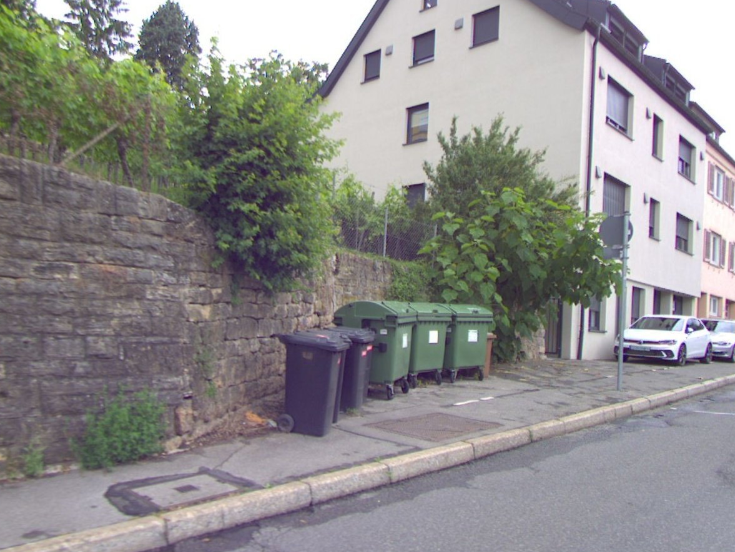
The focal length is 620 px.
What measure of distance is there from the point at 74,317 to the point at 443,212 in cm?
990

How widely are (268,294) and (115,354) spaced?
107 inches

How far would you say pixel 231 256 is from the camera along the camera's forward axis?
23.2ft

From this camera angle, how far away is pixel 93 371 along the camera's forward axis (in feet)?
16.7

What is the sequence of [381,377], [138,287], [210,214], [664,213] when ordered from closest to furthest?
1. [138,287]
2. [210,214]
3. [381,377]
4. [664,213]

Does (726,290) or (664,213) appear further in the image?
(726,290)

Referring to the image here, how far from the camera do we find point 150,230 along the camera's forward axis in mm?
5836

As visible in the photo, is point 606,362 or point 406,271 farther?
point 606,362

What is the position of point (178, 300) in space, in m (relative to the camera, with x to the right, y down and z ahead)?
(-1.87, 0.23, 5.97)

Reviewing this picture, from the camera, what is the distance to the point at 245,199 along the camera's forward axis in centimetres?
668

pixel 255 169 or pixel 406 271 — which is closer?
pixel 255 169

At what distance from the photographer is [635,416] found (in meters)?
10.3

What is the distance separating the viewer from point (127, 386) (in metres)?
5.27

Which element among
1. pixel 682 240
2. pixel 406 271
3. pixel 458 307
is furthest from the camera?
pixel 682 240

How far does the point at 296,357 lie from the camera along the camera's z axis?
264 inches

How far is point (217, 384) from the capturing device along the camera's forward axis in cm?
634

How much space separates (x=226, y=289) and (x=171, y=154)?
5.06ft

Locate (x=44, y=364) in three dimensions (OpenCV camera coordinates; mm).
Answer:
(-2653, 698, 4760)

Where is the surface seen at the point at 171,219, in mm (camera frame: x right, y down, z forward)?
(-1967, -555, 6041)

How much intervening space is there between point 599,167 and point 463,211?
21.8 feet

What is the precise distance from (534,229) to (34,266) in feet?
37.9

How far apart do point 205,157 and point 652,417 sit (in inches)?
316

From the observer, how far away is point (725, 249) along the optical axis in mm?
31403
